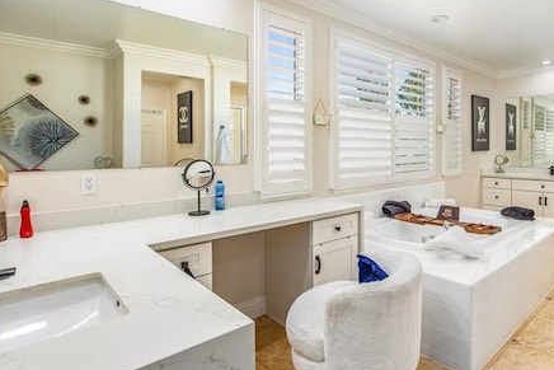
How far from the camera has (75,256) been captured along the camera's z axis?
4.75 feet

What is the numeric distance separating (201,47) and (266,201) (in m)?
1.14

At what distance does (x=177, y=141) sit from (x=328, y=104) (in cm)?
136

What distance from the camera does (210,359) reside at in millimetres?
769

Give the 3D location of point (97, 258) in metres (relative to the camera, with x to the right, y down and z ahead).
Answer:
(-0.66, 0.27, 1.40)

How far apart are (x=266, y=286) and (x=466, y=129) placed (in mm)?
3683

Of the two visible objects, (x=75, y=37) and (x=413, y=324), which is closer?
(x=413, y=324)

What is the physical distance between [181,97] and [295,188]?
1.08 metres

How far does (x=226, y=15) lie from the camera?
242 cm

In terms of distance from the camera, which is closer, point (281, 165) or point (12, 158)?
point (12, 158)

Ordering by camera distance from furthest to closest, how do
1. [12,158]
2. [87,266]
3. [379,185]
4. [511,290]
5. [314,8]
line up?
[379,185], [314,8], [511,290], [12,158], [87,266]

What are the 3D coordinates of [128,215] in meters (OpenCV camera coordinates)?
(-0.83, 0.17, 2.11)

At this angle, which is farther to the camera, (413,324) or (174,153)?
(174,153)

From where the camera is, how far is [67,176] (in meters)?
1.96

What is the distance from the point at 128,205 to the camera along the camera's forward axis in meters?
2.12

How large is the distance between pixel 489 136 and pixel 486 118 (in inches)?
12.5

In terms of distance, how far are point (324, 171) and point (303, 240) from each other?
3.05 ft

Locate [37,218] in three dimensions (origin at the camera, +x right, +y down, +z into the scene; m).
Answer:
(-1.16, 0.16, 1.87)

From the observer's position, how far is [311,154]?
290cm

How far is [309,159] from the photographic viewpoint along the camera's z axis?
2.87 metres

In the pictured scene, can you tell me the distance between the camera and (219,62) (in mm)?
2399

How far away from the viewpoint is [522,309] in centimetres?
241

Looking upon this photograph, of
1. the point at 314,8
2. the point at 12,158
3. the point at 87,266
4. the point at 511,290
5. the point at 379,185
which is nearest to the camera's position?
the point at 87,266
